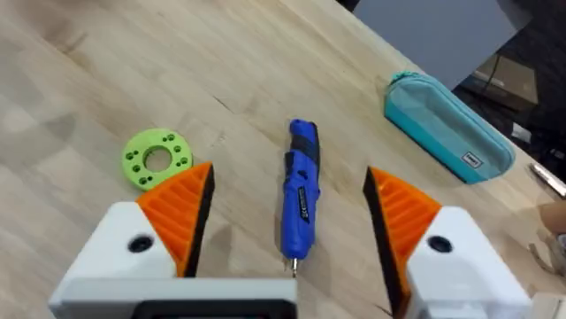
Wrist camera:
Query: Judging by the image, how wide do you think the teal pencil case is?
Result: It's about 8.9 cm across.
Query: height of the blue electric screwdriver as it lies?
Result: I'd say 4.5 cm.
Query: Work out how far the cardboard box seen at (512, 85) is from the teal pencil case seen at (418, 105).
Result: roughly 188.9 cm
